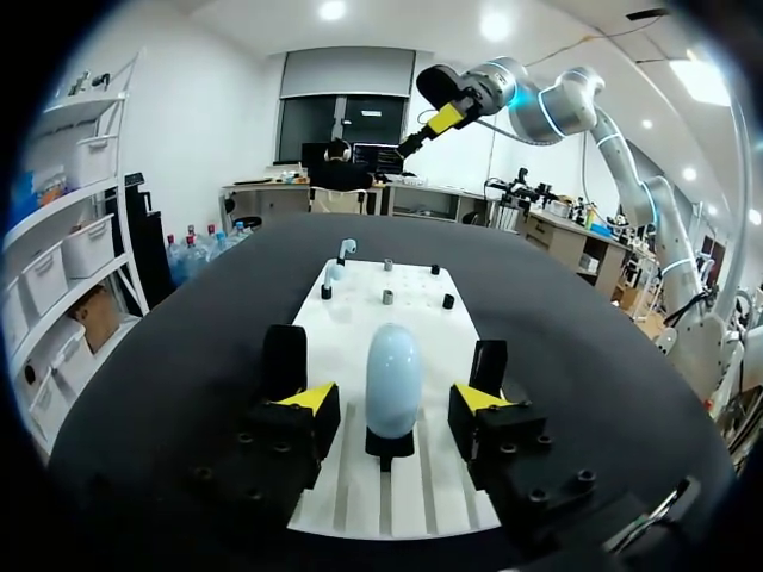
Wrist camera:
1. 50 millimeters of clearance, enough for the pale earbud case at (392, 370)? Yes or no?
Yes
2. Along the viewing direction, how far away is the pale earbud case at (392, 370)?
0.094 meters
